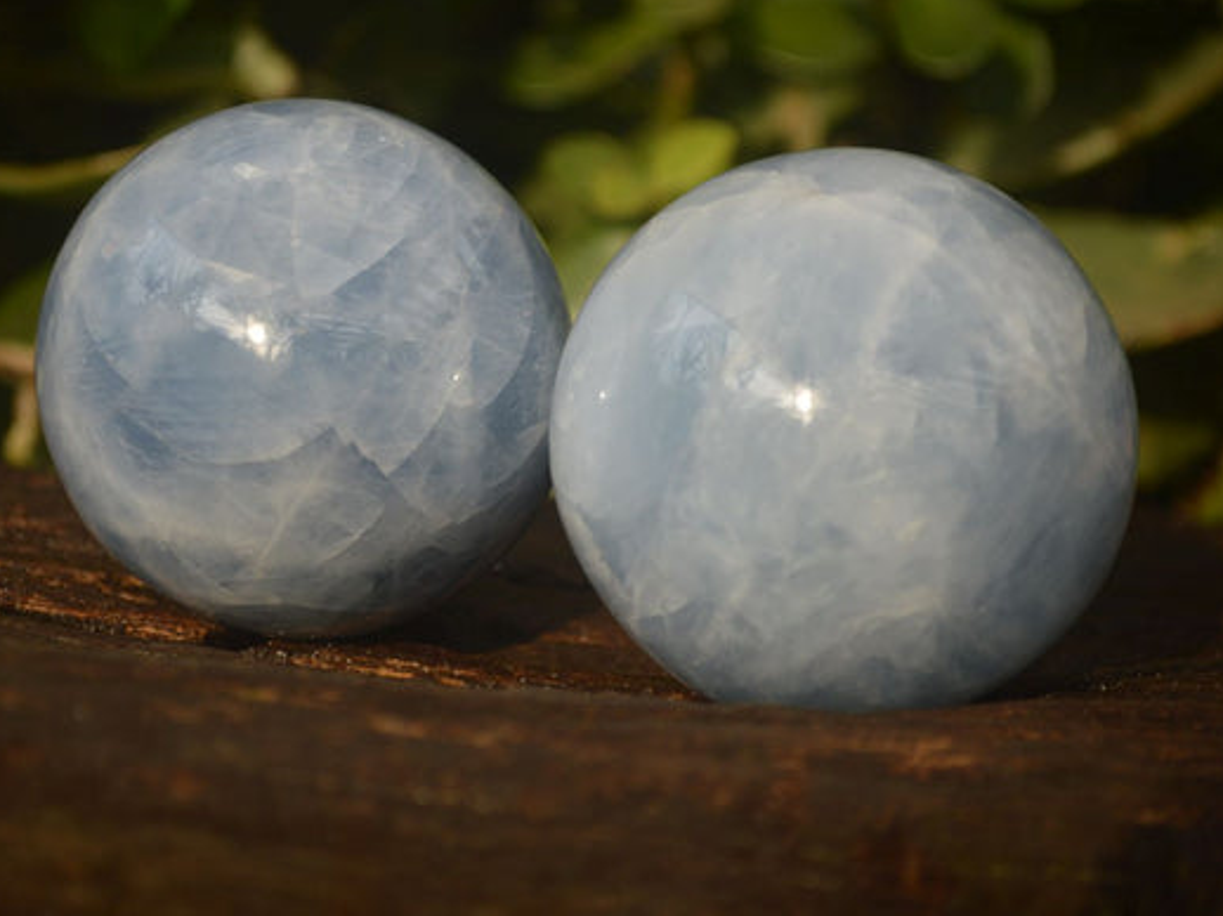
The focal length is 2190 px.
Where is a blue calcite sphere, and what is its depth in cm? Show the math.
Pixel: (844, 433)
Endpoints: (556, 409), (1132, 456)
Span in the image = √((1132 - 556)² + (456 - 409)²) = 578 px
True span ≈ 6.5 cm
Depth = focal length × true span / span in the image = 2190 × 6.5 / 578 = 24.6 cm
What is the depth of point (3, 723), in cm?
22.2
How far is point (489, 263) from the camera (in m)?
0.267
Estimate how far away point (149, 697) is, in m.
0.228
